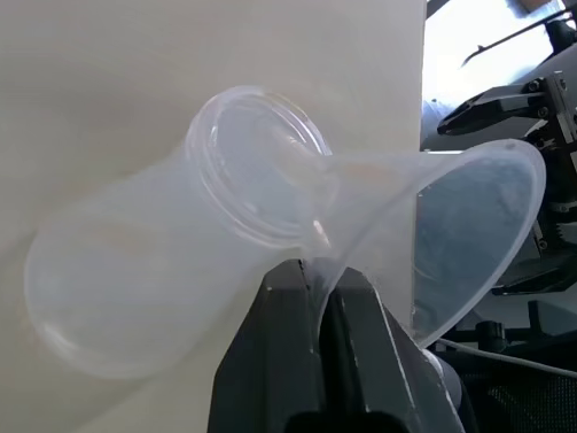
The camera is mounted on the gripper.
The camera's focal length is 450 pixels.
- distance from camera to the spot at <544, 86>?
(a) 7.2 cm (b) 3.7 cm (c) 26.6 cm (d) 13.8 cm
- c
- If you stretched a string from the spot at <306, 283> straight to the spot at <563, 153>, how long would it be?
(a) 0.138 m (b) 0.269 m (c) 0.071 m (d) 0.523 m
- b
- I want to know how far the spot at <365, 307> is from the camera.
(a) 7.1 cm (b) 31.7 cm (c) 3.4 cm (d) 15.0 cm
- a
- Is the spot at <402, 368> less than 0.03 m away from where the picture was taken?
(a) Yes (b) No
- b
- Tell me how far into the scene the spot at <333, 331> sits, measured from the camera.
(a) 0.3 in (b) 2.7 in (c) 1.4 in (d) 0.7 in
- b
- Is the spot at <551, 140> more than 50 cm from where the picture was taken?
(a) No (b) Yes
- a
